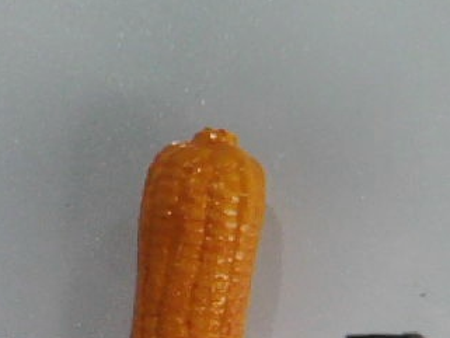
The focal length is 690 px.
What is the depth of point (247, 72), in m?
0.280
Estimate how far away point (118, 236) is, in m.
0.280
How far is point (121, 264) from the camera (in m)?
0.279
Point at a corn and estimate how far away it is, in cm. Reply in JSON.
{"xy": [202, 198], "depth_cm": 23.2}
